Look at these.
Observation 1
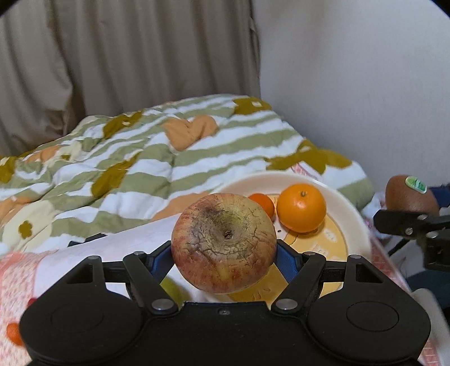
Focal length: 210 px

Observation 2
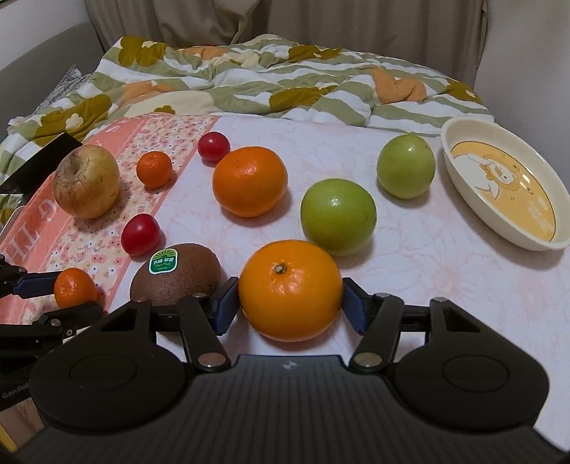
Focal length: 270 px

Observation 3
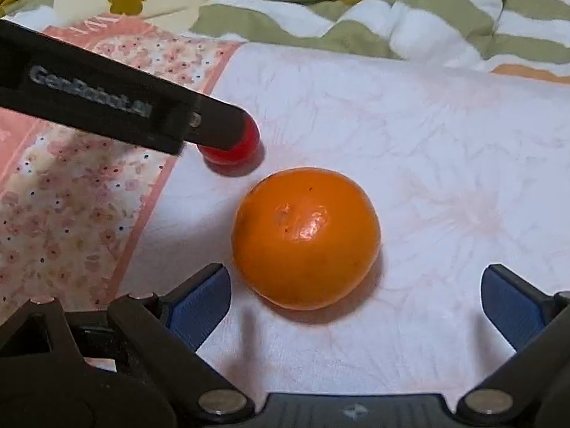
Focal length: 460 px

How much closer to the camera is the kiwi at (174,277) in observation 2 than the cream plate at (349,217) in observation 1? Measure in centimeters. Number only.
8.9

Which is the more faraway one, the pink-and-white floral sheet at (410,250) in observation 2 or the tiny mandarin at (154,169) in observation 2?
tiny mandarin

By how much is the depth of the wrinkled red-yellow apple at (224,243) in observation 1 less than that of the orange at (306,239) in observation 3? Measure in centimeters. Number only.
4.4

